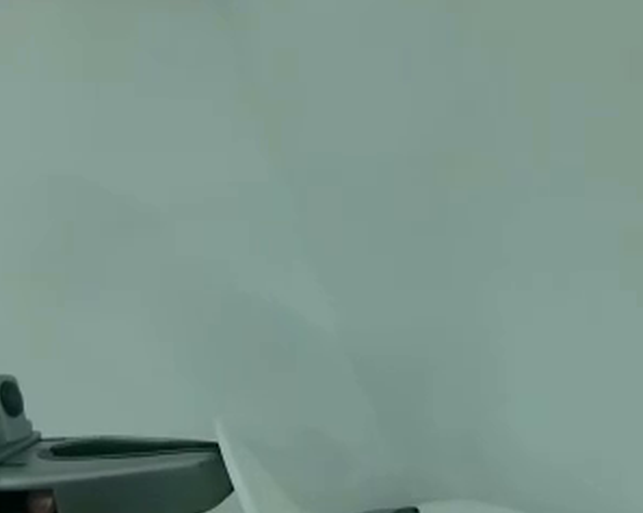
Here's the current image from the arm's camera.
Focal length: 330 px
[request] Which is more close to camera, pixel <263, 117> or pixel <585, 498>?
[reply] I'd say pixel <585, 498>.
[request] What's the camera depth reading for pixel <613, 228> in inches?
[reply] I'd estimate 8.4 inches.
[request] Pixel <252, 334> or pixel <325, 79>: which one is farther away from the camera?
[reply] Probably pixel <252, 334>.
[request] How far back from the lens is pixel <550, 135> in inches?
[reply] About 10.0 inches.
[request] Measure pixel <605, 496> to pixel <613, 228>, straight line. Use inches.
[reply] Close to 13.9 inches.
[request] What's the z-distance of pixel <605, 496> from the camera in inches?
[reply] The camera is 9.0 inches from pixel <605, 496>.
